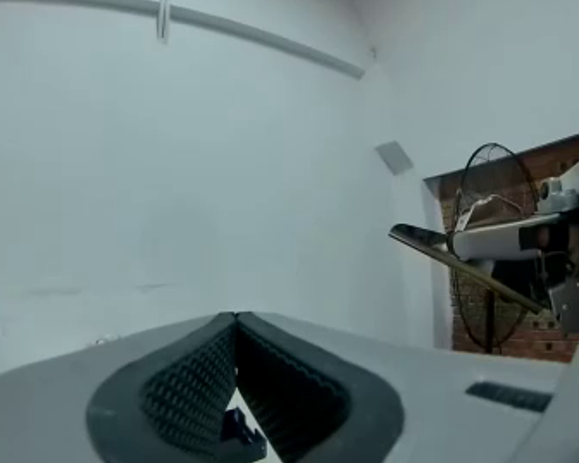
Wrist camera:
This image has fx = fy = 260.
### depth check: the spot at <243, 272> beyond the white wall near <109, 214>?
Yes.

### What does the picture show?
A gripper's dark, textured fingers point at a pale surface in a white-walled room, with a wire-caged fan, some mechanical equipment and exposed brick at the right.

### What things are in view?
Gripper fingers, pale walls, a fan, brickwork, a robot arm-like device, a pale surface

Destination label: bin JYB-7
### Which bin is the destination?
Bin JYB-7

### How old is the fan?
Can't tell from the photo

